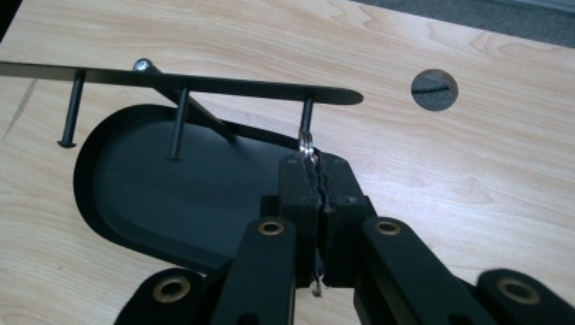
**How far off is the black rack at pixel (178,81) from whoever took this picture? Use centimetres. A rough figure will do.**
Roughly 17 centimetres from the viewpoint.

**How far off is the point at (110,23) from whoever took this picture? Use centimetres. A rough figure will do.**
Roughly 40 centimetres from the viewpoint.

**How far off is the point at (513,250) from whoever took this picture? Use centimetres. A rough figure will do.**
Roughly 30 centimetres from the viewpoint.

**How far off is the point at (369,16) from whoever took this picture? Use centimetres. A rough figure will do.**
Roughly 36 centimetres from the viewpoint.

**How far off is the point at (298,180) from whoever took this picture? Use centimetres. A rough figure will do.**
Roughly 9 centimetres from the viewpoint.

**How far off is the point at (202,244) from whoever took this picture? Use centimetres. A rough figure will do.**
Roughly 33 centimetres from the viewpoint.

